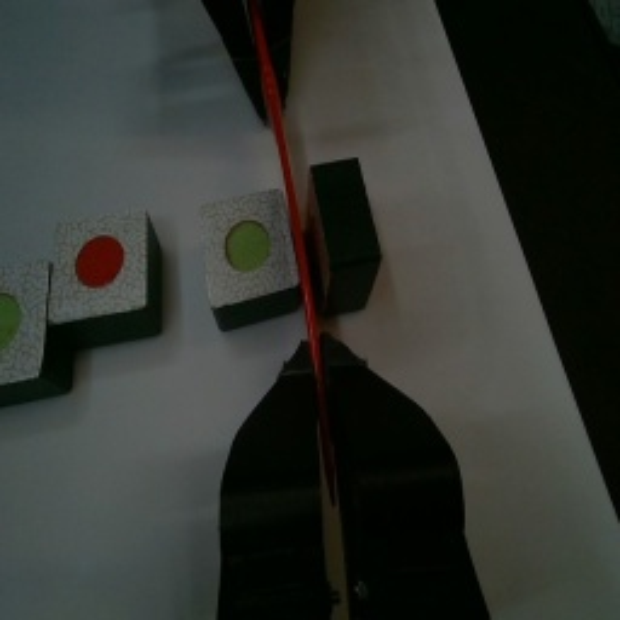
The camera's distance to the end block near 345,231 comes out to 12.6 cm.
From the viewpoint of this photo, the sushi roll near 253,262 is 13.8 cm away.
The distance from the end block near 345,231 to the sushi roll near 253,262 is 3.6 cm.
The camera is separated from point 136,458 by 13.6 cm.
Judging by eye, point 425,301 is 15.6 cm from the camera.
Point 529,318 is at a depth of 15.6 cm.
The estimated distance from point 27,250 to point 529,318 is 21.5 cm.
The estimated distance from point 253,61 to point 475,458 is 14.9 cm.
